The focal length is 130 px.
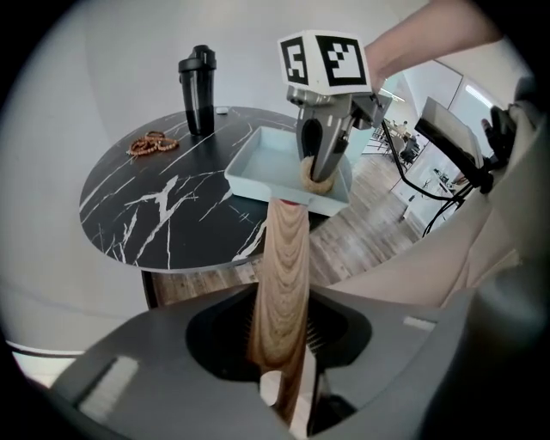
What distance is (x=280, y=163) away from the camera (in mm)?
247

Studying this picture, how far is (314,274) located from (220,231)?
84.1 centimetres

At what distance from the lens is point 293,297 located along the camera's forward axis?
7.6 centimetres

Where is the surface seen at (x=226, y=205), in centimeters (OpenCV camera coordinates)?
(-6.4, -1.9, 16.5)

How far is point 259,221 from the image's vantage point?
161 millimetres

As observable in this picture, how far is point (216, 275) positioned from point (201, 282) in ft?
0.324

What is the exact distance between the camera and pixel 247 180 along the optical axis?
5.86 inches

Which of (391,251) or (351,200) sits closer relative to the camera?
(391,251)

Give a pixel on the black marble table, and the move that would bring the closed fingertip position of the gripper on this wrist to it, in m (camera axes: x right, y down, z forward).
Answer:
[155,216], offset (-0.166, -0.058, 0.025)

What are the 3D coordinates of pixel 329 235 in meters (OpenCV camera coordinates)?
(0.455, 0.128, 1.027)

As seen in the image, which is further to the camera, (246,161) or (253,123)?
(253,123)

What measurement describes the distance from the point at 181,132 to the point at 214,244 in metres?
0.381

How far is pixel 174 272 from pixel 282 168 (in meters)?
0.234

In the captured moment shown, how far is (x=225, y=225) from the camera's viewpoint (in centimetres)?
14.8

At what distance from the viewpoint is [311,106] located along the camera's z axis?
0.439 ft

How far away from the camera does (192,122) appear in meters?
0.251

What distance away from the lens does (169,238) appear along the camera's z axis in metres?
0.125

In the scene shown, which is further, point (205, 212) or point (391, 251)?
point (391, 251)
